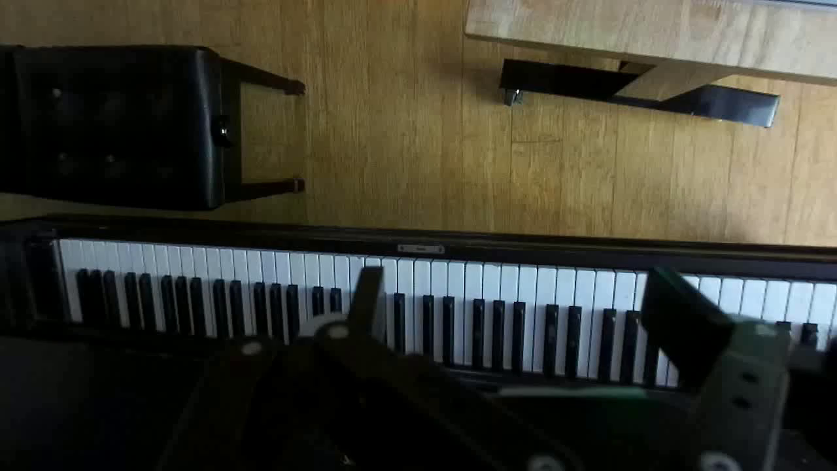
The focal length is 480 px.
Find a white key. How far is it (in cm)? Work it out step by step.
Position in the image: (545, 293)
Edge pixels: (539, 371), (542, 267)
Span in pixels = √((542 - 539)² + (371 - 267)²) = 104 px
Actual span ≈ 14.4 cm
Distance = focal length × actual span / span in pixels = 480 × 14.4 / 104 = 66.5 cm
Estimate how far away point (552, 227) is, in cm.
132.6
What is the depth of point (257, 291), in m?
0.723
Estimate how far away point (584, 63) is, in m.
1.128
